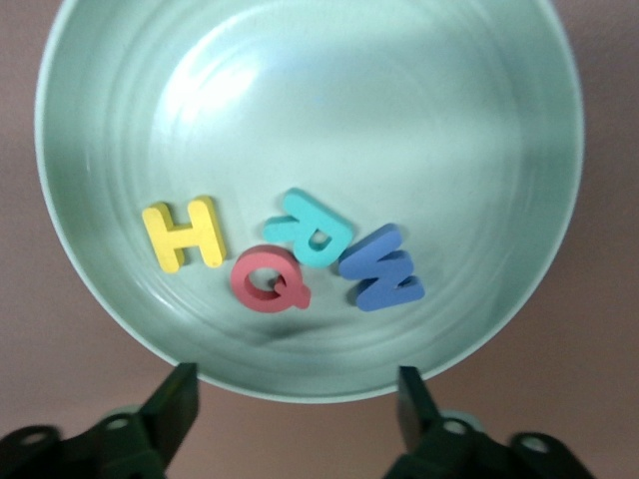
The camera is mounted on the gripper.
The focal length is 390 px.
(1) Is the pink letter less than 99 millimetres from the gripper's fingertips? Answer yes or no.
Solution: Yes.
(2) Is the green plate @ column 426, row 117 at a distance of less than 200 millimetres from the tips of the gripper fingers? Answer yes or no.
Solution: Yes.
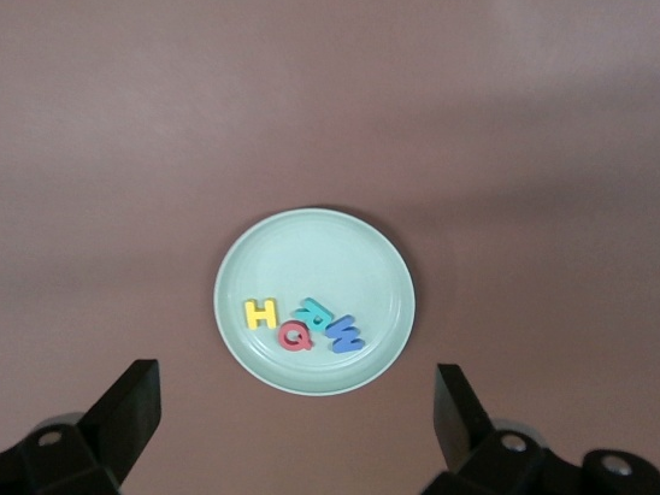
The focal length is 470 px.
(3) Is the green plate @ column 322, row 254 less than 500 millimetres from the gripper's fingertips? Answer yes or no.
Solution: Yes.
